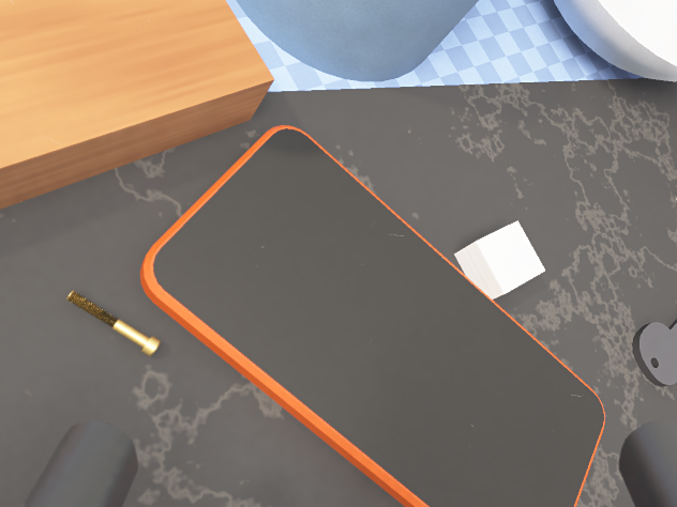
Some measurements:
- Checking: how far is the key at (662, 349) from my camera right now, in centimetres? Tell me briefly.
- The key at (662, 349) sits about 24.8 centimeters away.
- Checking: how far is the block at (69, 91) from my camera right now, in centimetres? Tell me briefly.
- The block at (69, 91) sits about 16.2 centimeters away.
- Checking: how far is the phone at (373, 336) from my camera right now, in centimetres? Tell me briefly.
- The phone at (373, 336) sits about 19.1 centimeters away.
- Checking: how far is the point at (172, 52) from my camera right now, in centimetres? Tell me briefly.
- The point at (172, 52) sits about 17.8 centimeters away.
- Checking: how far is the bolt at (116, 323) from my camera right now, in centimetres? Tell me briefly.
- The bolt at (116, 323) sits about 16.7 centimeters away.
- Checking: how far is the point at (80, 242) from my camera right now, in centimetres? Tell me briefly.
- The point at (80, 242) sits about 17.4 centimeters away.
